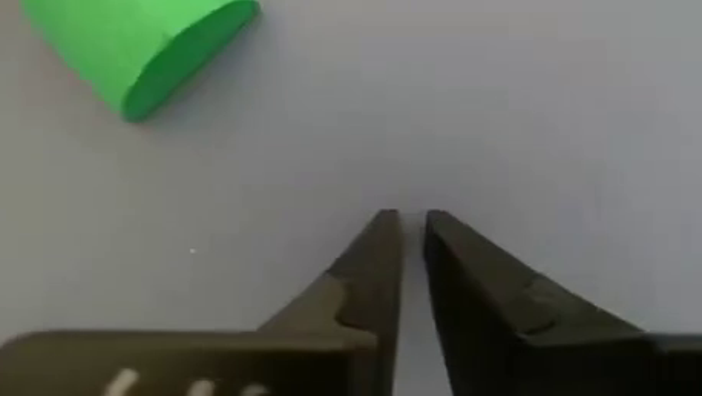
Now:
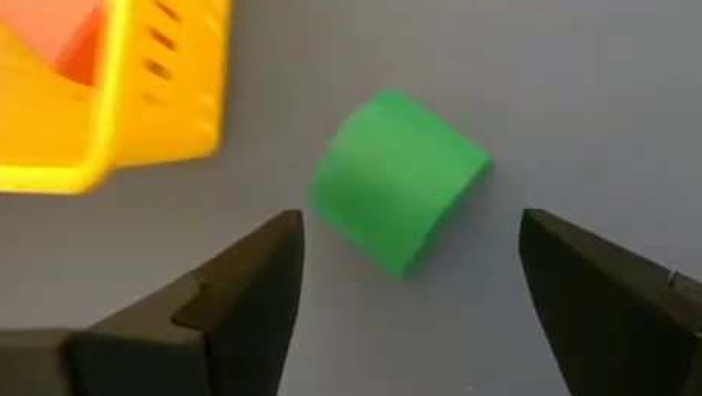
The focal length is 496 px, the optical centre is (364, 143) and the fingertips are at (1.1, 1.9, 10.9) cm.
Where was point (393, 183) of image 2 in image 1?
out of view
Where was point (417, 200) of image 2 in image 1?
[143, 17]
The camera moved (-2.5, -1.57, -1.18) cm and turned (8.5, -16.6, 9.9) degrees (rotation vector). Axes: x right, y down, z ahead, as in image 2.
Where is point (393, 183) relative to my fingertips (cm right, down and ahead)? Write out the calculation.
Same point in image 1: out of view, so can't triangulate
Depth ≈ 10.6 cm
Right of the camera = (x − centre x) × depth ÷ focal length = (393 − 364) × 10.6 ÷ 496 = 0.6 cm
Down from the camera = (y − centre y) × depth ÷ focal length = (183 − 143) × 10.6 ÷ 496 = 0.9 cm
Offset = (right, down, depth) − fingertips = (0.6, 0.9, 10.6) − (1.1, 1.9, 10.9) = (-0.5, -1.0, -0.3) cm
Is that point where the fingertips would close? maybe
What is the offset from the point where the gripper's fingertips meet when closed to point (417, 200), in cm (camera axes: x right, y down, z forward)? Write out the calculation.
Same point in image 1: (143, 17)
Lens distortion: small
With the camera's turn undone = (143, 17) rotated by (-8.5, 16.6, -9.9) degrees = (292, 124)
Shift in x = 292 − 417 = -125 px
Pixels from centre = 292 − 364 = -72 px
Depth = (focal length × move right − pixels from centre × move ahead) ÷ shift = (496 × (-2.5) − (-72) × (-1.18)) ÷ (-125) = (-1240 − 84.96) ÷ (-125) = -1324.96 ÷ (-125) = 10.6 cm
Right of the camera = (x − centre x) × depth ÷ focal length = (417 − 364) × 10.6 ÷ 496 = 1.1 cm
Down from the camera = (y − centre y) × depth ÷ focal length = (200 − 143) × 10.6 ÷ 496 = 1.2 cm
Offset = (right, down, depth) − fingertips = (1.1, 1.2, 10.6) − (1.1, 1.9, 10.9) = (0.0, -0.7, -0.3) cm
Is that point where the fingertips would close? yes
